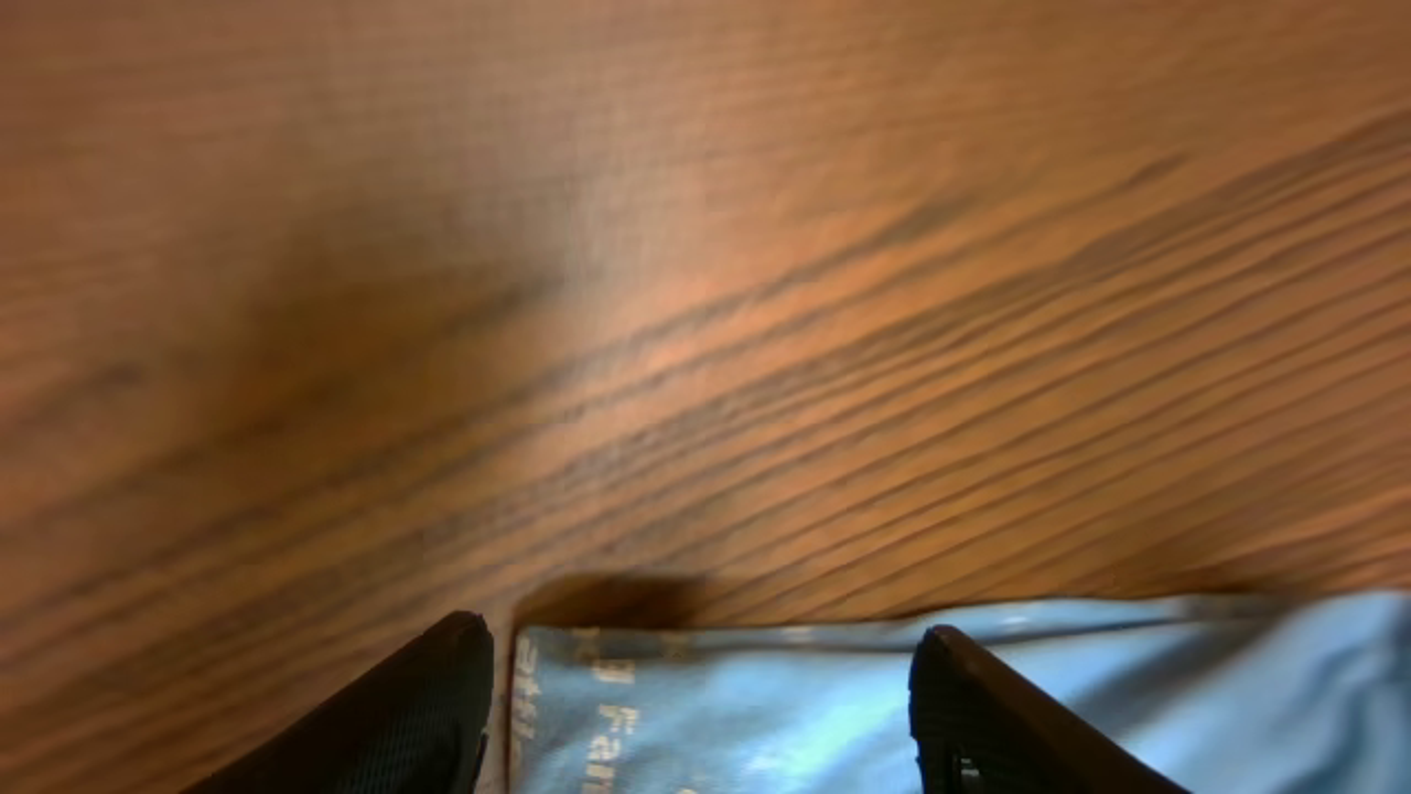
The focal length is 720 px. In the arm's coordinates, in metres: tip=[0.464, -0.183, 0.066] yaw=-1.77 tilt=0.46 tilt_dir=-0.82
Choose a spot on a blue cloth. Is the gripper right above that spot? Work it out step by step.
Blue cloth: at (1246, 691)
Going straight down, the gripper lands at: (617, 518)
Offset right in the picture ~ 0.193 m
Offset up in the picture ~ -0.065 m
Picture right, in the arm's axes = (cos(yaw), sin(yaw)) = (cos(-1.77), sin(-1.77)) = (-0.198, -0.980)
Picture up, in the arm's axes = (-sin(yaw), cos(yaw)) = (0.980, -0.198)
Move = offset right * picture right + offset up * picture up = 0.193 * (-0.198, -0.980) + (-0.065) * (0.980, -0.198) = (-0.102, -0.176) m
New position = tip + move = (0.464, -0.183) + (-0.102, -0.176) = (0.362, -0.359) m
Distance to move = sqrt((-0.102)**2 + (-0.176)**2) = 0.203 m
Lined up (within 0.02 m)? 0.203 >= 0.02, so no
